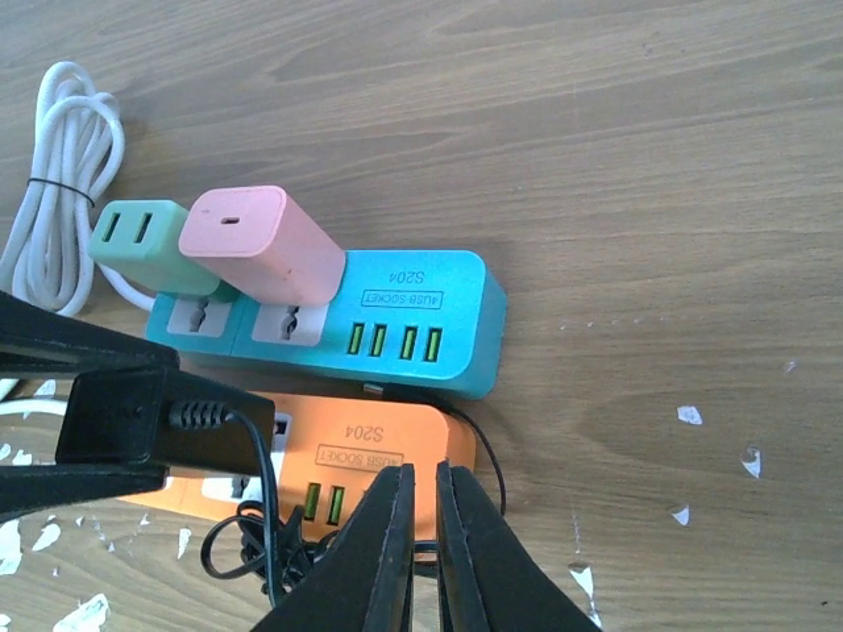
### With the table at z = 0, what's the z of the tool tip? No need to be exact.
To bring its tips level with the table, the hand must descend 10 cm.

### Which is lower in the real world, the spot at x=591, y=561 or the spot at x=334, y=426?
Of the spot at x=591, y=561 and the spot at x=334, y=426, the spot at x=591, y=561 is lower.

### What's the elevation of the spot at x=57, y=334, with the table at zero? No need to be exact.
Relative to the table, the height of the spot at x=57, y=334 is 11 cm.

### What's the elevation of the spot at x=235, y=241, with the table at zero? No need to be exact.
Relative to the table, the height of the spot at x=235, y=241 is 7 cm.

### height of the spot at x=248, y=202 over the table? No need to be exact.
Measured up from the table, the spot at x=248, y=202 is at 7 cm.

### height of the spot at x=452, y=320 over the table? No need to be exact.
Relative to the table, the height of the spot at x=452, y=320 is 3 cm.

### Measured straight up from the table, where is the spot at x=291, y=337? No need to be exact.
Measured up from the table, the spot at x=291, y=337 is at 3 cm.

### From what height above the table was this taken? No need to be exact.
The camera is 19 cm above the table.

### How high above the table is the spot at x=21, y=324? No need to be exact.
Measured up from the table, the spot at x=21, y=324 is at 12 cm.

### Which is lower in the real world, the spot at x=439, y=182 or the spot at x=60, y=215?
Of the spot at x=439, y=182 and the spot at x=60, y=215, the spot at x=439, y=182 is lower.

